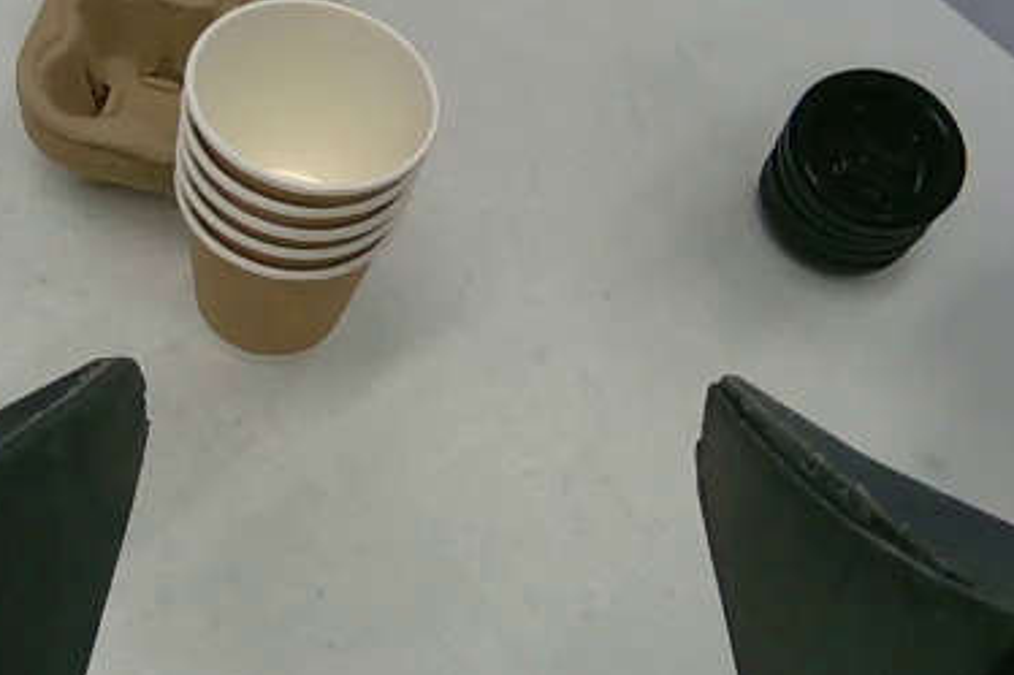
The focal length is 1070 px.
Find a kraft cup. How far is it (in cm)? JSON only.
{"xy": [310, 101], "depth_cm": 40.8}
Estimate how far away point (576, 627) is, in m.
0.434
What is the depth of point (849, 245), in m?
0.545
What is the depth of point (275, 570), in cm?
41.7
